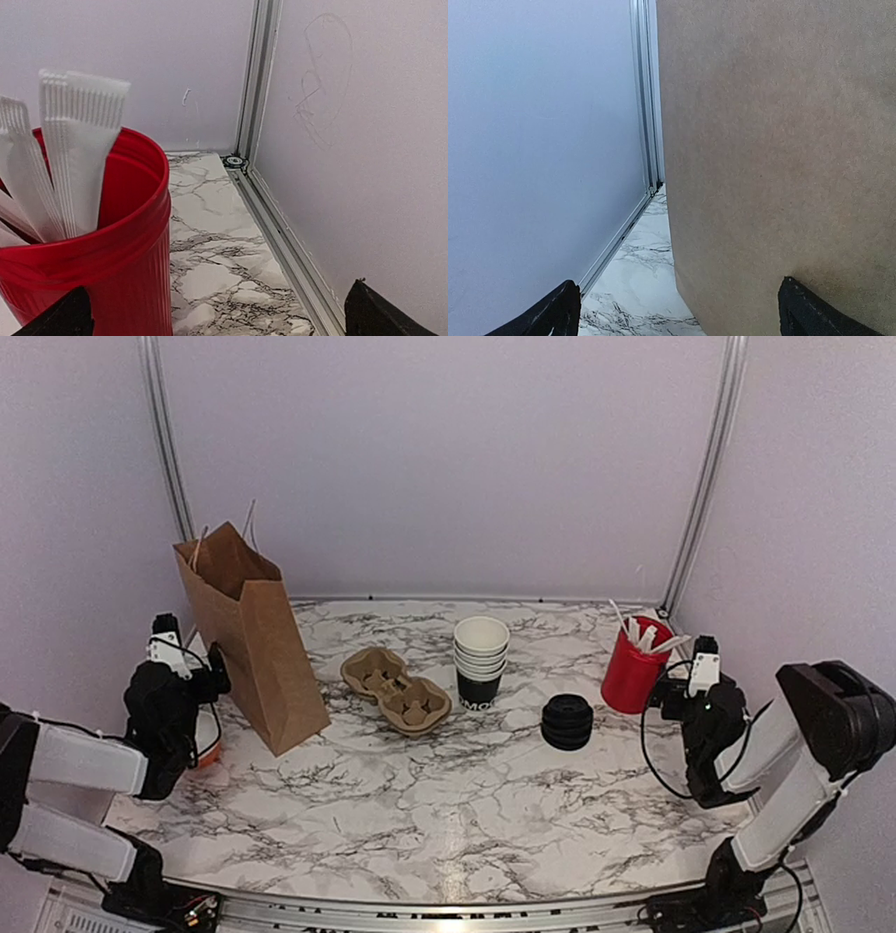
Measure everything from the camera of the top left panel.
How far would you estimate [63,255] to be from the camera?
0.09 metres

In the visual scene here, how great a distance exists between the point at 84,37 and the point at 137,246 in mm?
392

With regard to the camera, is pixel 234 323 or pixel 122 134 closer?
pixel 122 134

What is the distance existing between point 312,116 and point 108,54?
309 mm

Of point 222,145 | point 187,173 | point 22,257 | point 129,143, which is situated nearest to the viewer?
point 22,257

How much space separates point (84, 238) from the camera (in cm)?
9.0

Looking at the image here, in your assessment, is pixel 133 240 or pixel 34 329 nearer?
pixel 34 329

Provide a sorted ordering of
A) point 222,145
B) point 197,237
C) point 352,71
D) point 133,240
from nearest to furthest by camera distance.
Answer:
point 133,240
point 352,71
point 197,237
point 222,145

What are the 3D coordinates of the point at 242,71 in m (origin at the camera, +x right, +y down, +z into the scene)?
(0.033, -0.161, 0.477)

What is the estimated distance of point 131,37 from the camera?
40.2 centimetres

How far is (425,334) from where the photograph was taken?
57 millimetres

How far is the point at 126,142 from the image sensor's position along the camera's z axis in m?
0.17

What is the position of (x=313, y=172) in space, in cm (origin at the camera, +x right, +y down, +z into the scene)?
(11.1, 0.5, 36.0)

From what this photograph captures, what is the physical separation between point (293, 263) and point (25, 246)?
0.940 ft

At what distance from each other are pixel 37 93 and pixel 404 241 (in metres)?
0.52

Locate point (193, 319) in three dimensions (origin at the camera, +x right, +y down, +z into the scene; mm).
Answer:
(-25, 126, 223)

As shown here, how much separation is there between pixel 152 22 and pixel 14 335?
1.428 feet

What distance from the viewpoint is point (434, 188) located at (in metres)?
0.19

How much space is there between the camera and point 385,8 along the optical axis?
216mm

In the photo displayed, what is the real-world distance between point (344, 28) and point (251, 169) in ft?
0.96

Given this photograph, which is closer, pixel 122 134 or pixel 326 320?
pixel 122 134

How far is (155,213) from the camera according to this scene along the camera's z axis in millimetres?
117

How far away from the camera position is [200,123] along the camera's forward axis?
50.2 centimetres
